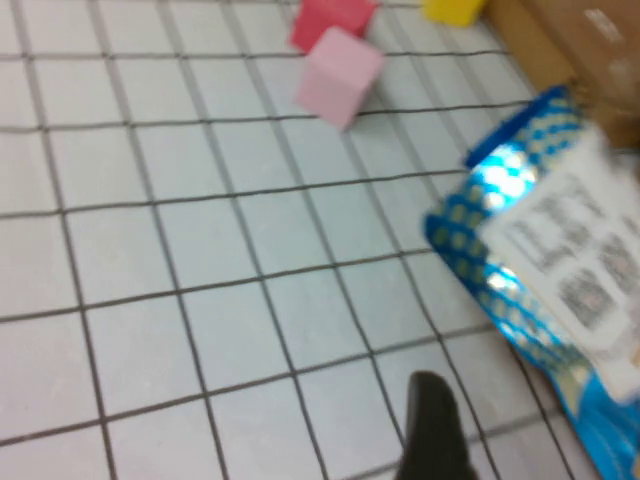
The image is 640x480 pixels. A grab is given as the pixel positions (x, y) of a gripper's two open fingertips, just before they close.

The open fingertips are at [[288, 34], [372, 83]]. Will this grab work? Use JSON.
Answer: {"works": false, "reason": "blocked"}

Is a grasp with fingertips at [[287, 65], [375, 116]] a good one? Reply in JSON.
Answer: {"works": true}

